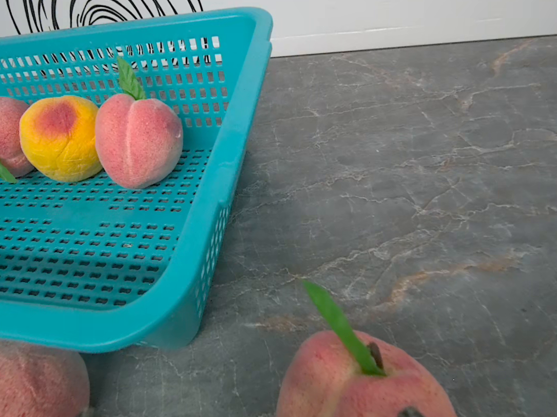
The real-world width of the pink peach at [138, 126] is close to 6.8 cm.
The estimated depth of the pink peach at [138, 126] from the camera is 27.3 cm.
